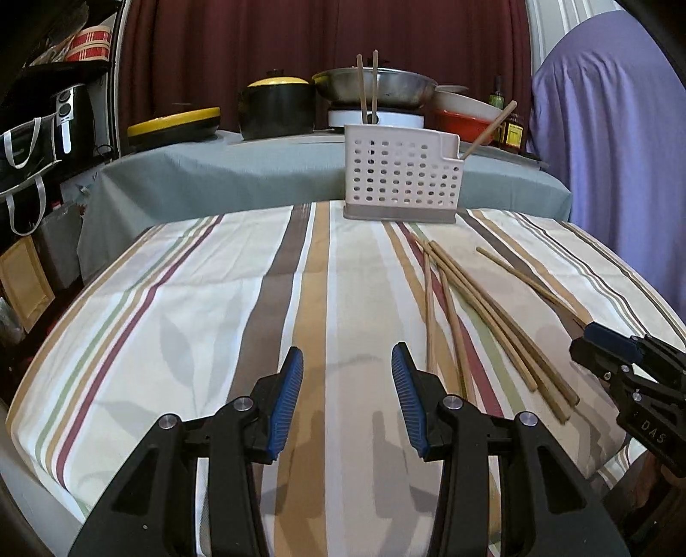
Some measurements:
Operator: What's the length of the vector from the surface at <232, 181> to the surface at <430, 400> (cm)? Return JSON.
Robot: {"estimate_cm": 55.4}
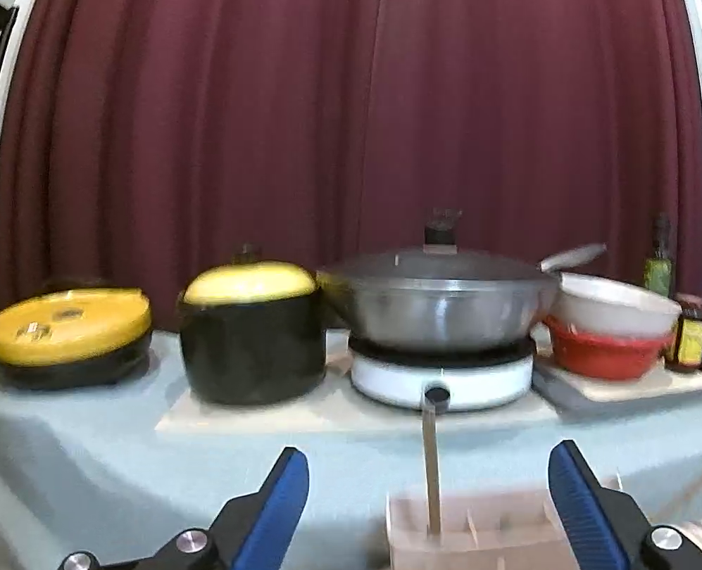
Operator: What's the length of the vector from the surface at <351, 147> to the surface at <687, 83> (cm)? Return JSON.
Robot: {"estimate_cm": 79.7}
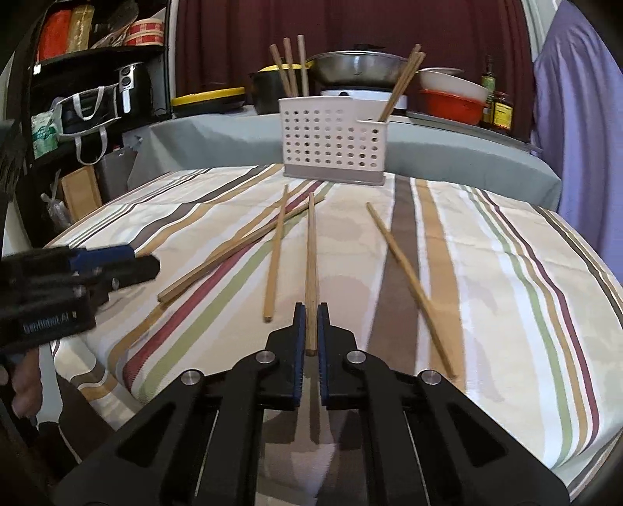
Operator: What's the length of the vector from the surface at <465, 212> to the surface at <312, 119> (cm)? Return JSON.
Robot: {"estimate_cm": 28.1}
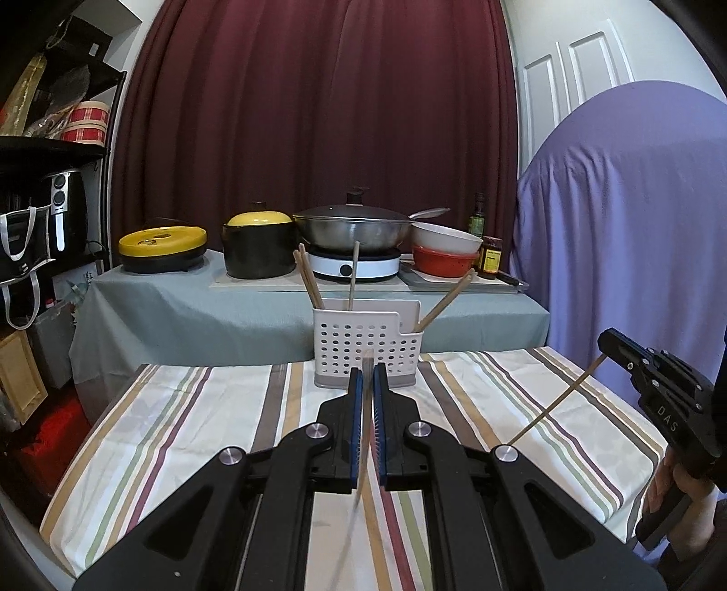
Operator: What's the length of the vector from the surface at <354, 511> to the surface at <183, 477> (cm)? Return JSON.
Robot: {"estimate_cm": 21.7}
